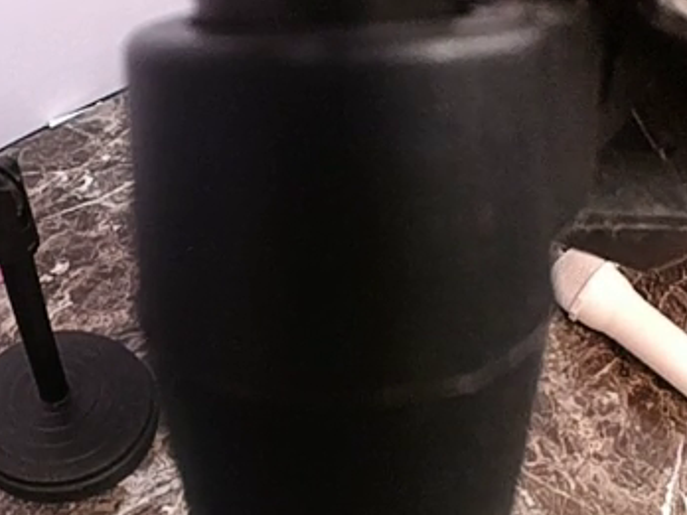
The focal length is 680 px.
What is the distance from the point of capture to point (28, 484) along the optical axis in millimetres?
302

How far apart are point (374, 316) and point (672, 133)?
84mm

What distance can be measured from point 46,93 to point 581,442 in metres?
0.560

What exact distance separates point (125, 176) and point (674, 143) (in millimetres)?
501

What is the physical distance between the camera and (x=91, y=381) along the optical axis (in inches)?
13.88

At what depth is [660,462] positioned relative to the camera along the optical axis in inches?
14.77

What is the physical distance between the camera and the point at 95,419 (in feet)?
1.100

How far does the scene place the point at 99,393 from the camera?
34.8 cm

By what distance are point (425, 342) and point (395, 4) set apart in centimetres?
1.6

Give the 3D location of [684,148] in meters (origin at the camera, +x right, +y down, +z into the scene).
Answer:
(0.053, -0.018, 0.095)

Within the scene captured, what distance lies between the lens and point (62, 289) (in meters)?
0.429

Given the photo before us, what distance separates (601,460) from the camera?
0.372 metres

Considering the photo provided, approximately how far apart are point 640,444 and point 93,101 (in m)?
0.597

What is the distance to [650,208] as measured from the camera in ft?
0.284

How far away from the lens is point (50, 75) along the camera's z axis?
601mm

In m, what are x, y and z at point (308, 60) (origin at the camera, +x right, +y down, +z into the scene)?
(-0.001, -0.008, 0.027)

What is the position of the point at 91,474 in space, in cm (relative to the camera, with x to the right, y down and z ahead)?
(-12.7, 10.8, 31.2)

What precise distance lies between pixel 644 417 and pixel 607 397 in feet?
0.094
